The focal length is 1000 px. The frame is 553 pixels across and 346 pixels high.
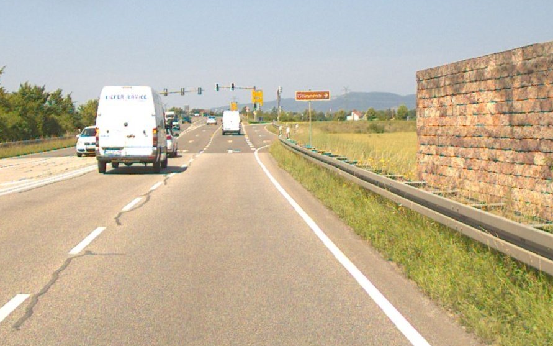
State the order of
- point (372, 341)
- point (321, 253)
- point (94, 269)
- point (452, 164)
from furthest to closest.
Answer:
point (452, 164), point (321, 253), point (94, 269), point (372, 341)

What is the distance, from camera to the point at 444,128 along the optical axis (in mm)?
16453

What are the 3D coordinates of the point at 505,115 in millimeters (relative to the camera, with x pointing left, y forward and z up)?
(-3031, 13377, 736)

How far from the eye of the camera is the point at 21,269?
1064 cm

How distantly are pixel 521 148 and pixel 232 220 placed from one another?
513 cm

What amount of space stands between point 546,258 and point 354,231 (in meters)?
7.30

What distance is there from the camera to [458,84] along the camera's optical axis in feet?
50.7

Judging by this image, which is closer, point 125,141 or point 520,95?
point 520,95

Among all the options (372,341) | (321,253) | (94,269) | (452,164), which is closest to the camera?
(372,341)

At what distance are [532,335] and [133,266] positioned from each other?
509 cm

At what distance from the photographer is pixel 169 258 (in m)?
11.6

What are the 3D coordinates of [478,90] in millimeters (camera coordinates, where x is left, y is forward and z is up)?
(-2924, 14575, 1138)

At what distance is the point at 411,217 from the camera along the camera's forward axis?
1365 cm

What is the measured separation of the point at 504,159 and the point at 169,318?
6823 mm

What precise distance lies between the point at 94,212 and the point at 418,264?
28.2ft

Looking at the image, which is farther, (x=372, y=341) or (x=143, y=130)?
(x=143, y=130)

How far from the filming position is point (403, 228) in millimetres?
13061

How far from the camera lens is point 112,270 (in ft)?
34.7

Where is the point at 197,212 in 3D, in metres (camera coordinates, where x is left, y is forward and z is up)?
(1.40, 17.71, -0.65)

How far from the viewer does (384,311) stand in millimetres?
8391

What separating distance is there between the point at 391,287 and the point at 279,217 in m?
7.23

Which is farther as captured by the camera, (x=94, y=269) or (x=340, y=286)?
(x=94, y=269)

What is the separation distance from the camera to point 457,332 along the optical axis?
298 inches
